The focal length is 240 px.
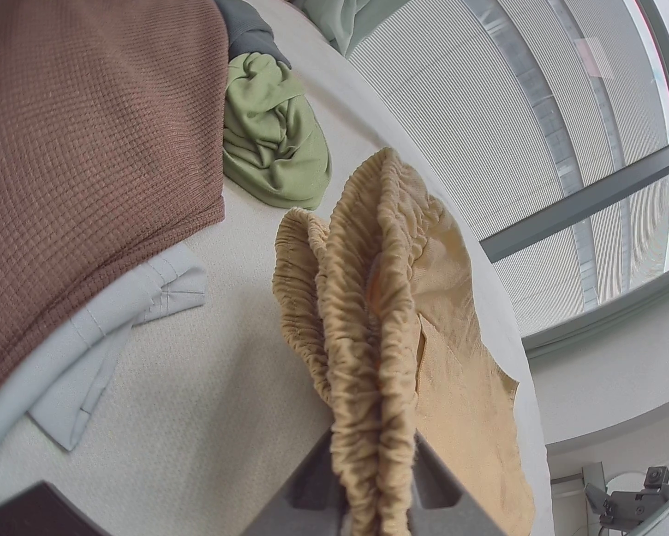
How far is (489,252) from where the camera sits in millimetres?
1233

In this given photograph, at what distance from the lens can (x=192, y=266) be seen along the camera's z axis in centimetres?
9.5

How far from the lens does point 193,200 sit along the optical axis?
101mm

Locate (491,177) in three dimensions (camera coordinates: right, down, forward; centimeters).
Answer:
(78.8, -49.0, 103.8)

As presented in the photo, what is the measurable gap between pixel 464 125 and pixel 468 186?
32.1 centimetres

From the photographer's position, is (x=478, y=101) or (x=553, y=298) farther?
(x=553, y=298)

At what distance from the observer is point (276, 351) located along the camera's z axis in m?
0.111

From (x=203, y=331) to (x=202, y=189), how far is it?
0.066 metres

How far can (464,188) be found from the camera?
1.119 metres

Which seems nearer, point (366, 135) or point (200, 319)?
point (200, 319)

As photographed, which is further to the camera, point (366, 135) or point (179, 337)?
point (366, 135)

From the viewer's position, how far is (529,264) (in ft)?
3.972

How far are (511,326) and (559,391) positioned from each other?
1195 mm

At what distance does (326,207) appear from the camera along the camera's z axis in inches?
7.99

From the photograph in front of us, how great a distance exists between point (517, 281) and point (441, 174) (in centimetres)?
89.7

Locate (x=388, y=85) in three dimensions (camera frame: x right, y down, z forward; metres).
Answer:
(0.206, -0.791, 0.880)

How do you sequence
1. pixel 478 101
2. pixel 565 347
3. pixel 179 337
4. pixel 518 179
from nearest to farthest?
pixel 179 337, pixel 478 101, pixel 518 179, pixel 565 347

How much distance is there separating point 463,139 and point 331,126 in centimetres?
99.8

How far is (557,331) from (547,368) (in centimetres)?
31.2

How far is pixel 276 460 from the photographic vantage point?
0.273 feet

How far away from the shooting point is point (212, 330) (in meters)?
0.096

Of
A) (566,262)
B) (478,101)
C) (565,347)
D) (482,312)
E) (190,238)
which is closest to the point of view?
(190,238)

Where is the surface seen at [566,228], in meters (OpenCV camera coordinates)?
(1.306, -0.269, 0.979)
